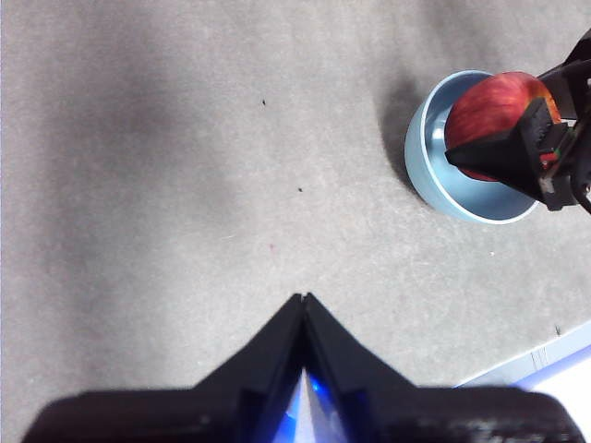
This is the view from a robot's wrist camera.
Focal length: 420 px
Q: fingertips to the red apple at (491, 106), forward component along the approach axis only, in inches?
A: ~7.3 in
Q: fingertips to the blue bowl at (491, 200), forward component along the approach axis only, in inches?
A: ~8.7 in
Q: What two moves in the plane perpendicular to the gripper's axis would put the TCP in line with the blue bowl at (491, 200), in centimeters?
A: Right: 15.3 cm, down: 3.3 cm
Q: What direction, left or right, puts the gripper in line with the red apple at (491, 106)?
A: Right
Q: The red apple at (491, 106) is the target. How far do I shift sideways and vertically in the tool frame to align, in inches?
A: Right: 4.9 in, up: 1.8 in
